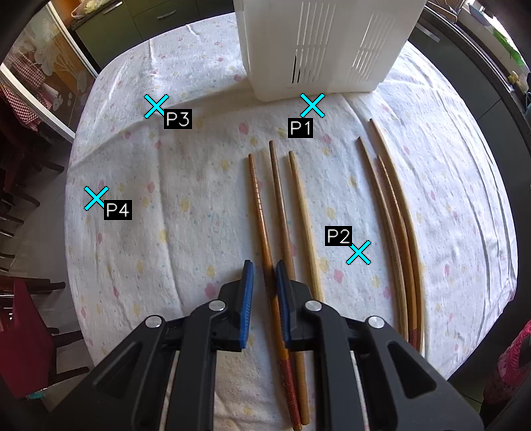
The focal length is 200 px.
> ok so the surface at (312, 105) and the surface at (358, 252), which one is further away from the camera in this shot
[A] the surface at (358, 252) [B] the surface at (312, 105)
B
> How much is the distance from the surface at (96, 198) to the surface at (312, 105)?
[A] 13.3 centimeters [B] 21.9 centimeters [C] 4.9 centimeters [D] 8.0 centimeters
B
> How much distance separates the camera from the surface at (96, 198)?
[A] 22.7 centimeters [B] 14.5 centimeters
B
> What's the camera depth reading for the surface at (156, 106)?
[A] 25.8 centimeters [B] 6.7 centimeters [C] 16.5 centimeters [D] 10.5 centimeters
C
